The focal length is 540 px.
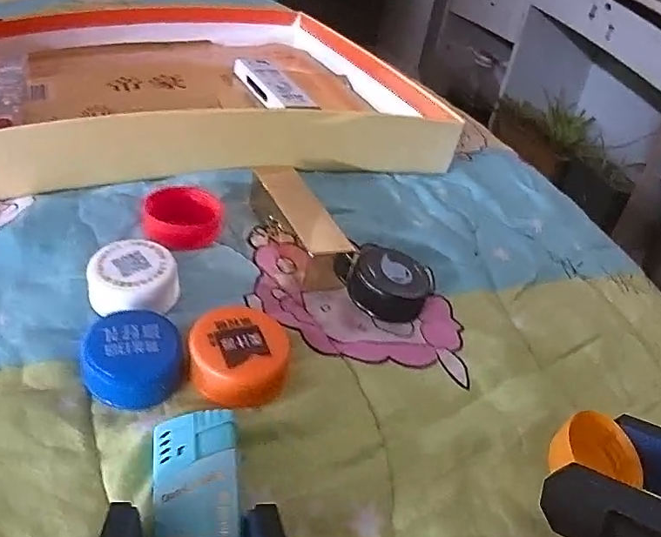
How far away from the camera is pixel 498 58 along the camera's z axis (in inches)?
60.52

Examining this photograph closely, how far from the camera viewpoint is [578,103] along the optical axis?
1.560 m

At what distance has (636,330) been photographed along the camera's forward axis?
0.239 meters

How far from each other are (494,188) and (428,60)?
5.581ft

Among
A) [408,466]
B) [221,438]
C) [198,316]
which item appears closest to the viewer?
[221,438]

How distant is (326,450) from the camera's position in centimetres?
14.3

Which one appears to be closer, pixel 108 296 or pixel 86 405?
pixel 86 405

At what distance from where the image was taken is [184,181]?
225 millimetres

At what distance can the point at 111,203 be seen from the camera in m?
0.203

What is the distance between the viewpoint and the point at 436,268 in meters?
0.224

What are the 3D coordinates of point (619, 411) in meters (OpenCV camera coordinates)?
(0.120, 0.049, 0.191)

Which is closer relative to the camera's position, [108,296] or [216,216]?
[108,296]

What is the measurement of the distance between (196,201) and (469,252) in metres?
0.122

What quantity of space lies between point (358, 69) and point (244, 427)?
29.8 centimetres

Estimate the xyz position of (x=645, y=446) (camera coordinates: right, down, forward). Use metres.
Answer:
(0.096, 0.044, 0.133)

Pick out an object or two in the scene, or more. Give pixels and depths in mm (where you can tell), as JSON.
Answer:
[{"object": "dark label", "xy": [239, 354], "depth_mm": 146}, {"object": "black round lid", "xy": [387, 285], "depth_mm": 190}, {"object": "gold rectangular box", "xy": [304, 228], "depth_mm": 195}, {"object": "blue cap", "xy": [131, 354], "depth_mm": 138}, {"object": "clear wrapped packet", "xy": [3, 93]}, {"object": "printed code", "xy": [132, 262], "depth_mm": 167}]

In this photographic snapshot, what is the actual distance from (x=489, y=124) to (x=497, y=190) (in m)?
1.338

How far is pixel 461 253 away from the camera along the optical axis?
23.9cm
